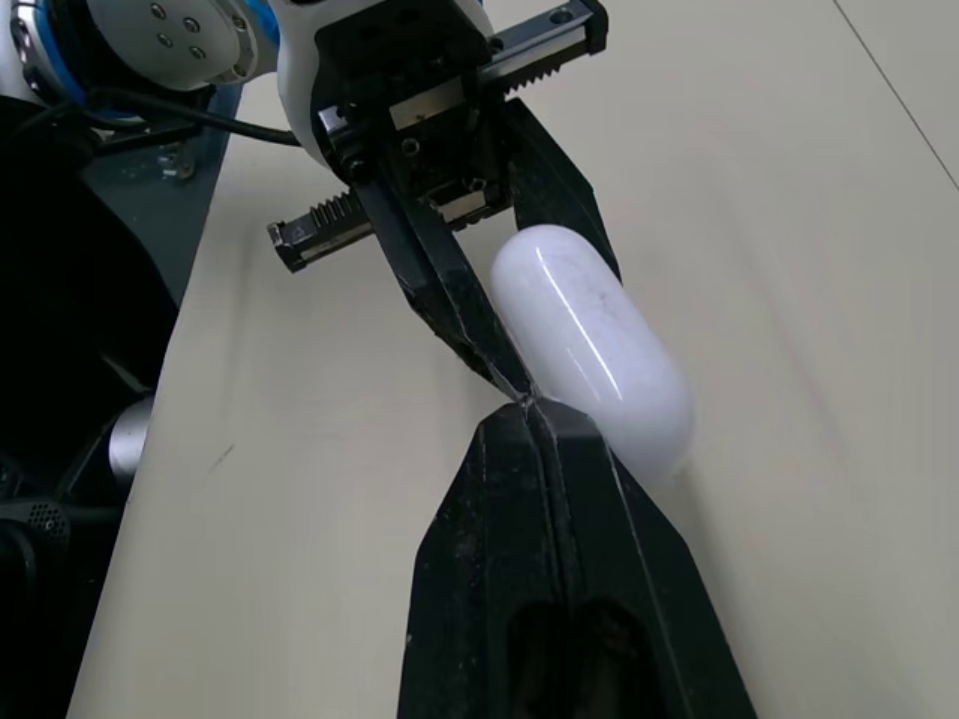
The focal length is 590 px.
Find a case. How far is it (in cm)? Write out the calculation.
Position in the image: (594, 339)
Edge pixels: (541, 389), (643, 318)
Size in pixels = √((643 − 541)² + (389 − 318)²) = 124 px
Physical size ≈ 2.3 cm
Distance = focal length × physical size / size in pixels = 590 × 2.3 / 124 = 10.9 cm
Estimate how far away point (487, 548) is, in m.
0.062
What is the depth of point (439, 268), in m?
0.126
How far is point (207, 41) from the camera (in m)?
0.213
